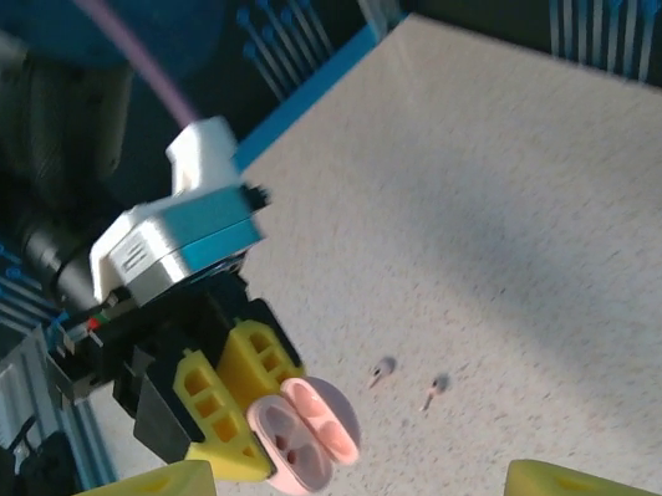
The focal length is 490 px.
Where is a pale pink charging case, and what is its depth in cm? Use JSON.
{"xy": [306, 428], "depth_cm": 22.0}
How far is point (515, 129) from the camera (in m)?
0.55
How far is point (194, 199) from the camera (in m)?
0.17
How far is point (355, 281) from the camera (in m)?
0.54
